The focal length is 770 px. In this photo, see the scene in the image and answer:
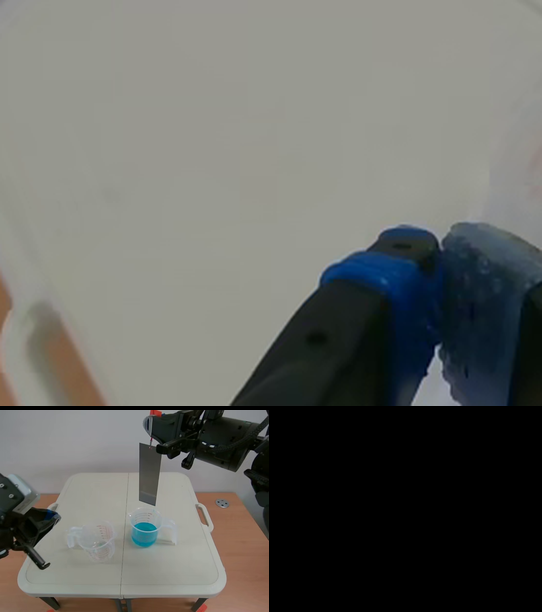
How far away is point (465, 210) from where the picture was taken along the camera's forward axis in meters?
0.315

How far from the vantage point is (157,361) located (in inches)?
14.01

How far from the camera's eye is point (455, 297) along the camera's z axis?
11.7 centimetres

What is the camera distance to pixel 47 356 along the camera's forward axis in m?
0.405

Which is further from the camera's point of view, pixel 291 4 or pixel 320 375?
pixel 291 4

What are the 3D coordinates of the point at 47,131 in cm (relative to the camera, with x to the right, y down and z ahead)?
(-12.7, -4.1, 46.3)

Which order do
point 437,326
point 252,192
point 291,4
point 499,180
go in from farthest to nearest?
point 291,4, point 252,192, point 499,180, point 437,326

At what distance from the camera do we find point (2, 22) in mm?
535

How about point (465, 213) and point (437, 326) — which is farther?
point (465, 213)

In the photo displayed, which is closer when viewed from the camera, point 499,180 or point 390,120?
point 499,180

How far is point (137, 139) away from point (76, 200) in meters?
0.046

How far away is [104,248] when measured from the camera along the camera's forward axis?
0.402m

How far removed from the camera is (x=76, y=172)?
17.15 inches

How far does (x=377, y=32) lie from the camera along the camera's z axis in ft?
1.246

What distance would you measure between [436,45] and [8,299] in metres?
0.524

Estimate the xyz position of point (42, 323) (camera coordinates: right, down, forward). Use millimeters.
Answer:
(-115, 61, 405)

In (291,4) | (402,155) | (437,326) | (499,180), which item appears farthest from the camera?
(291,4)

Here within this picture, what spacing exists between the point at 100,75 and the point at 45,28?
0.071 metres

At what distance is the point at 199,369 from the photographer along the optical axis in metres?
0.343

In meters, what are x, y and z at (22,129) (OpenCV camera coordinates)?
(-0.145, -0.043, 0.474)

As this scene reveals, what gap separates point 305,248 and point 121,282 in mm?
99

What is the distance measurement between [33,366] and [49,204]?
0.088m

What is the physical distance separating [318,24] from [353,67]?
39 millimetres
